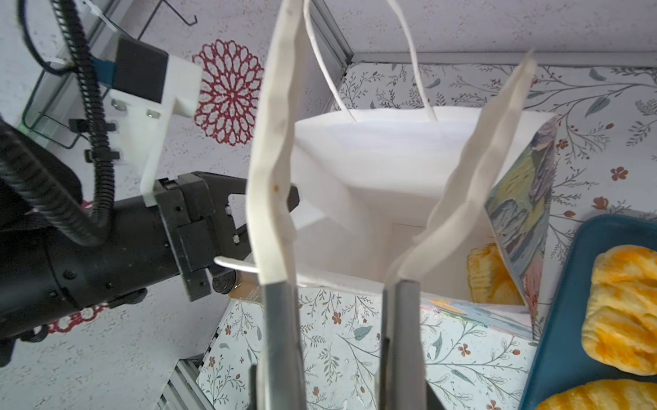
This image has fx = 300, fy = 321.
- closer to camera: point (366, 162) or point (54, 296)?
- Point (54, 296).
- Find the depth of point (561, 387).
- Roughly 12 inches.
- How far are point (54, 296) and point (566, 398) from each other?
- Roughly 16 inches.
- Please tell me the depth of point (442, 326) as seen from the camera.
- Roughly 15 inches.
